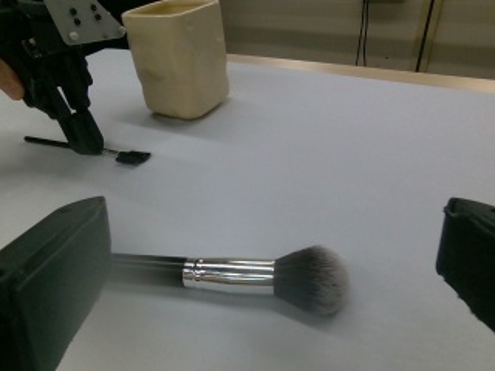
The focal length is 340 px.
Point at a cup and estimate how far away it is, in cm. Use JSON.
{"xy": [175, 34], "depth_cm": 31.0}
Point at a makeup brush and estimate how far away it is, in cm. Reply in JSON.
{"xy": [303, 277], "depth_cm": 16.8}
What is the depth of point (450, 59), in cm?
127.1
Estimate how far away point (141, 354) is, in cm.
16.6
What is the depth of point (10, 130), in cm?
39.6
